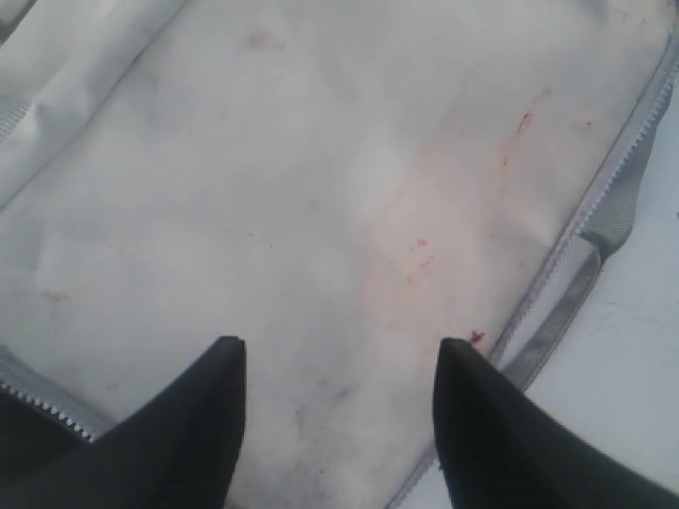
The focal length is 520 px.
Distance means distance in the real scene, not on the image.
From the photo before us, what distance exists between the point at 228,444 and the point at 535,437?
0.187ft

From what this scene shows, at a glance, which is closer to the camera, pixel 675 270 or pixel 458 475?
pixel 458 475

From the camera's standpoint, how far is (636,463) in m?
0.362

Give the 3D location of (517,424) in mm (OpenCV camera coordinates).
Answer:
(28, 30, 82)

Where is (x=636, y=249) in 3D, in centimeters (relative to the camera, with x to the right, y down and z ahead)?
(21.1, 1.3, 37.2)

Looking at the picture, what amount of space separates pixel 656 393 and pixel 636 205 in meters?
0.133

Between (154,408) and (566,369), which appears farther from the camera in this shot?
(566,369)

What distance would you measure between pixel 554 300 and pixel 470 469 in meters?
0.293

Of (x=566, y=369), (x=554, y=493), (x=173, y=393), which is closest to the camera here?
(x=554, y=493)

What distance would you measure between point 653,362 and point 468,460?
0.340 metres

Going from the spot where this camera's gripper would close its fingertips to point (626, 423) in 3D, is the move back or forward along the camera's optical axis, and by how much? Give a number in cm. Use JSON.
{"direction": "forward", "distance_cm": 24.4}

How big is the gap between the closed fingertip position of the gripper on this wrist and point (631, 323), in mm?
323

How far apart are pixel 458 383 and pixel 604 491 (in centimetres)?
3.8

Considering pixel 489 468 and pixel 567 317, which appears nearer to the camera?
pixel 489 468

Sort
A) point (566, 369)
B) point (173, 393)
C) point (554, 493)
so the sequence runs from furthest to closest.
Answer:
point (566, 369) > point (173, 393) > point (554, 493)

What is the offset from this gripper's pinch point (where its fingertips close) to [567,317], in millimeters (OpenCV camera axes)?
(156, 27, 241)

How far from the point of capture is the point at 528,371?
35.3 centimetres

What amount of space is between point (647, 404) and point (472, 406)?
13.56 inches

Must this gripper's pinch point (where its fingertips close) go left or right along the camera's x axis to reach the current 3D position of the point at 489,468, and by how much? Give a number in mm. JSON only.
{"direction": "right", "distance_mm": 23}

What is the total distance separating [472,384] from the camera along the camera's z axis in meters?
0.096

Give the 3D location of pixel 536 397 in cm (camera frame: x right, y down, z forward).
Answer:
(13.3, 11.1, 35.3)

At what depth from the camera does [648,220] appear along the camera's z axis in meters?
0.375

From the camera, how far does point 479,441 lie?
0.091m

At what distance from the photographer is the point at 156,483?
0.210 feet

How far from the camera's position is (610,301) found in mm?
366

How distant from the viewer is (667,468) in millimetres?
368

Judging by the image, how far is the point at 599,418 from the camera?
1.182 feet
